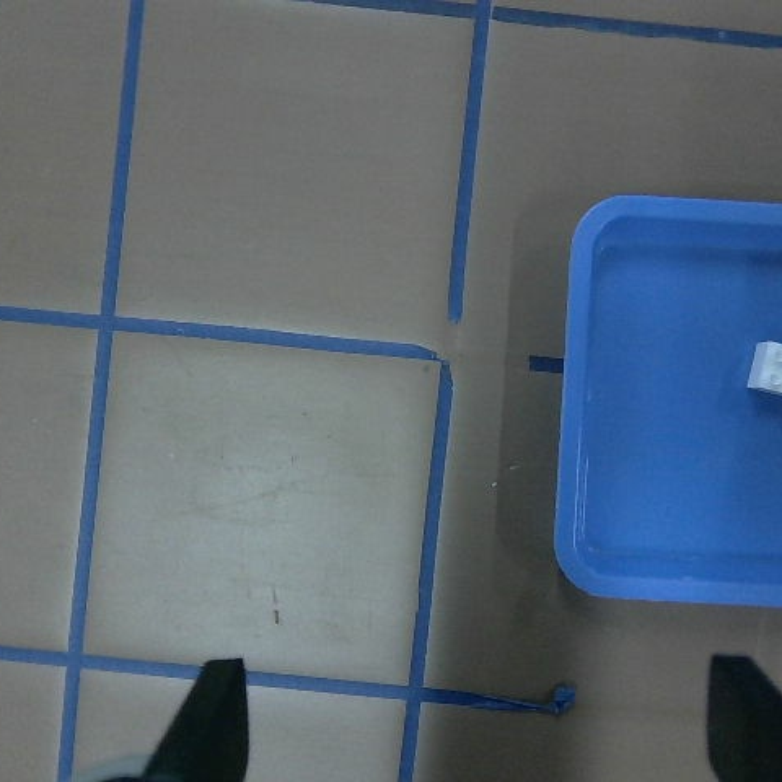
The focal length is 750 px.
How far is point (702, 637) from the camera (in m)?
0.526
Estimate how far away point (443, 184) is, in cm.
52.4
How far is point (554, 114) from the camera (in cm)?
52.5
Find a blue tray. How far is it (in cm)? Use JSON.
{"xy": [706, 489], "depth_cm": 52.5}
